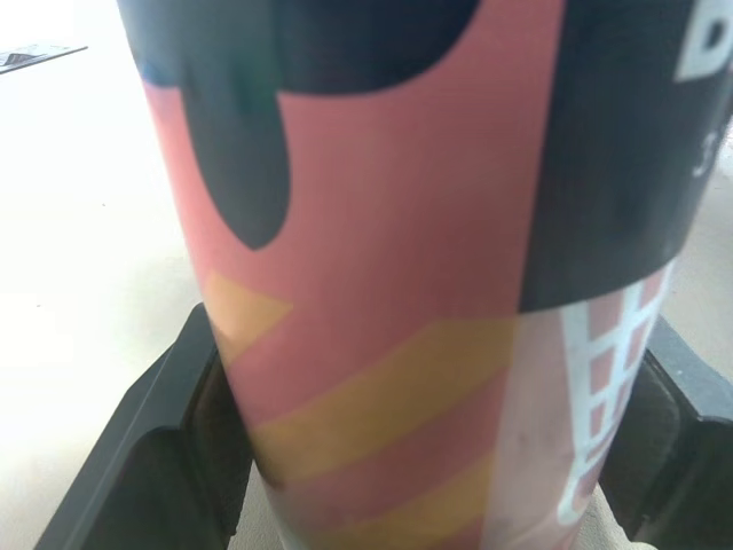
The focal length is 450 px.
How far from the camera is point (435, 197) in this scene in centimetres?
4.0

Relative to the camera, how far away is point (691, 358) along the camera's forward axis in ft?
0.20

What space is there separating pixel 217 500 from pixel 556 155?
0.06 m

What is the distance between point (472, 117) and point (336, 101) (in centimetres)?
1.1

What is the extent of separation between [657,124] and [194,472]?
66 millimetres

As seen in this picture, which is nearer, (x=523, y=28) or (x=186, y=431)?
(x=523, y=28)

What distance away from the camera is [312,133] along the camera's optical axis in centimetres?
3.9

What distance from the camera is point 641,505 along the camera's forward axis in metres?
0.06

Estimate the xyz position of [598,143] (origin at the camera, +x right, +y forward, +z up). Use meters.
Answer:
(0.020, 0.039, 0.011)

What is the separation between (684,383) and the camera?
0.190 ft

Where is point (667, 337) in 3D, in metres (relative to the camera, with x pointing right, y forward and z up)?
(0.044, 0.066, -0.009)

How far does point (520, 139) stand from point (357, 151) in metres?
0.01

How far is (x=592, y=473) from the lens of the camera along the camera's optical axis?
0.06m

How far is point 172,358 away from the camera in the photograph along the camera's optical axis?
64 mm

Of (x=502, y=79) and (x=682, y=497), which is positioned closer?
(x=502, y=79)

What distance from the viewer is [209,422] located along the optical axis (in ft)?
0.20

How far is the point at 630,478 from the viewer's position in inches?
2.54

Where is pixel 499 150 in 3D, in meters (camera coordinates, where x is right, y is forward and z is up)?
(0.011, 0.038, 0.011)

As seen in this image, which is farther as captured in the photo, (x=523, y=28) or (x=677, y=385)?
(x=677, y=385)
